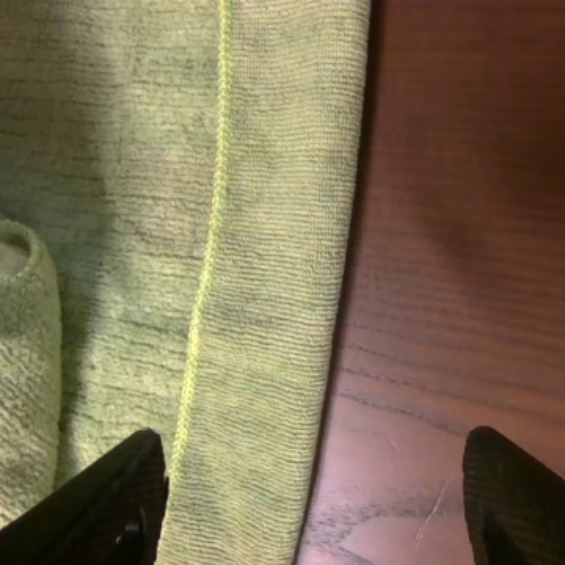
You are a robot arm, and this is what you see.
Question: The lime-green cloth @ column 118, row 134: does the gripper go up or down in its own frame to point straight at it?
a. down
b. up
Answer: b. up

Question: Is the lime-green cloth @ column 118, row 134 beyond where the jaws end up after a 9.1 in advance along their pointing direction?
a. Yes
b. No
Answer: b. No

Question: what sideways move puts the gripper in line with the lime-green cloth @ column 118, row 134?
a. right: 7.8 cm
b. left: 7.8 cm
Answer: b. left: 7.8 cm

